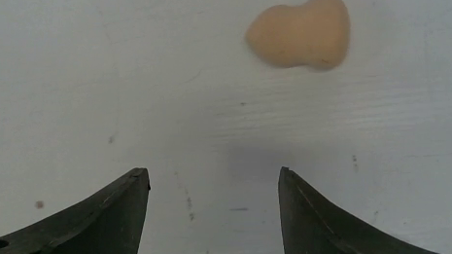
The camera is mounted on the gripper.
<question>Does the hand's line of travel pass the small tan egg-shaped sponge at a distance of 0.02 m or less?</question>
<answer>Nope</answer>
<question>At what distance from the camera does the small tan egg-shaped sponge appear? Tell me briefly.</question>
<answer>The z-distance from the camera to the small tan egg-shaped sponge is 0.194 m.</answer>
